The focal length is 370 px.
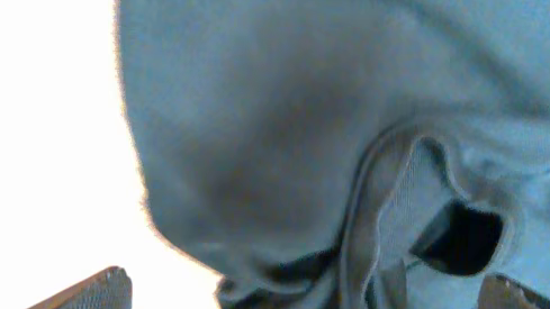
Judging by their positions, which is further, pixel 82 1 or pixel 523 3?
pixel 82 1

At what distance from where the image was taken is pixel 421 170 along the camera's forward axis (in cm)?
17.5

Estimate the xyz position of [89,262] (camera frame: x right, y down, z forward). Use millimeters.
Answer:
(-108, 63, 222)

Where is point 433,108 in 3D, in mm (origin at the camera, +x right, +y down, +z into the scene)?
(81, -24, 181)

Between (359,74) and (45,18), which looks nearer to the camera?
(359,74)

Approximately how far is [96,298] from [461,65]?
7.12 inches

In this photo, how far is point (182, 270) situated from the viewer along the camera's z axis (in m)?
0.21

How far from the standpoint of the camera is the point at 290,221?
19.0cm

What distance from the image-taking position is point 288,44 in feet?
0.61

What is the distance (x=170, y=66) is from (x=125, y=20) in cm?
3.3

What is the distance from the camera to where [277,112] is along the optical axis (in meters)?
0.19

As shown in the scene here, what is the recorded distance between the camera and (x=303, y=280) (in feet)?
0.62

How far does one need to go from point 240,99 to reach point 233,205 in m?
0.06

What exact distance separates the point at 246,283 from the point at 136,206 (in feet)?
0.25

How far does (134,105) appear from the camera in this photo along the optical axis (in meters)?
0.20

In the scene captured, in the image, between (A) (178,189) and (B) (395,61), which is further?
(A) (178,189)

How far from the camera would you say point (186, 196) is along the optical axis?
0.675 ft

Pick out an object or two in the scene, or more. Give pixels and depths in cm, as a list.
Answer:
- clothes (339, 124): 18.8 cm
